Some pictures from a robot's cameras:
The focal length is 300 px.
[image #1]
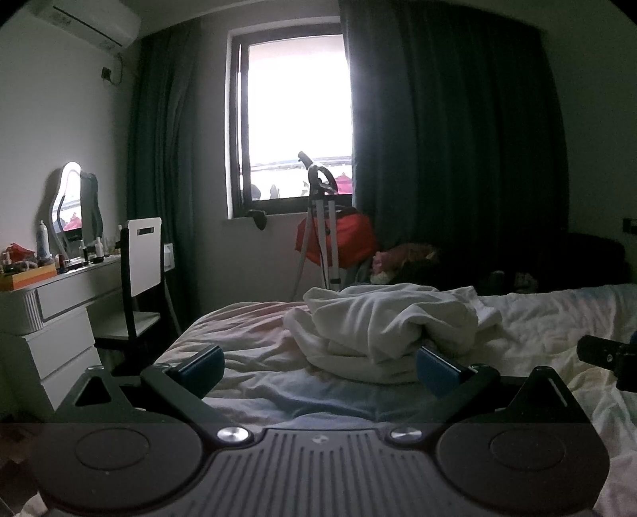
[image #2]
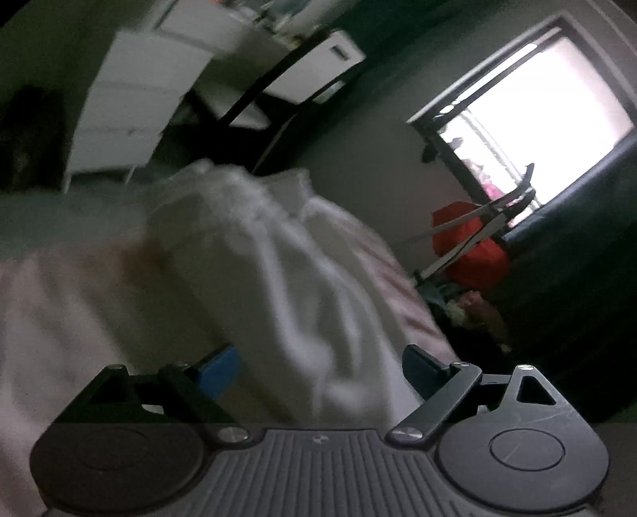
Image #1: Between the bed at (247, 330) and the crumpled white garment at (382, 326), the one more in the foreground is the crumpled white garment.
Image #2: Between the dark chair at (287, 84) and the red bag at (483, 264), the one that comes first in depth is the dark chair.
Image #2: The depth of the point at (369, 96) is 5 feet.
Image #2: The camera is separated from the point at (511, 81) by 4 feet.
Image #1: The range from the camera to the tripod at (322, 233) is 4 feet.
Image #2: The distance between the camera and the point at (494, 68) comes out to 4 feet.
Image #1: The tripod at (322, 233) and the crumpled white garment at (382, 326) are 3 feet apart.
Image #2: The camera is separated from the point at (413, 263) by 5 feet.
